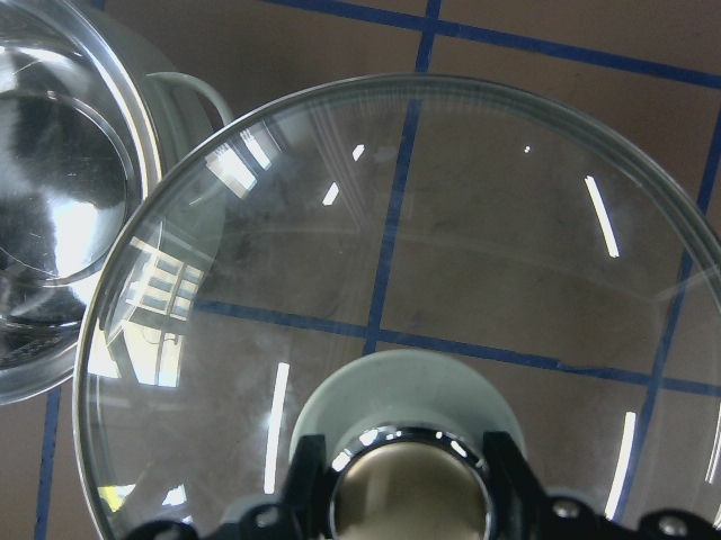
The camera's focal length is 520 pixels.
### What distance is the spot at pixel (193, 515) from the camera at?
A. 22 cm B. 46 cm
A

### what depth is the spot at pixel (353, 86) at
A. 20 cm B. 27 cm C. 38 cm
A

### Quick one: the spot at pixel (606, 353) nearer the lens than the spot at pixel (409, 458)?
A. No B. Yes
A

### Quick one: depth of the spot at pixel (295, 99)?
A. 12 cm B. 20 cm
B

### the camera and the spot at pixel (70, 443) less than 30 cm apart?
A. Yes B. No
B

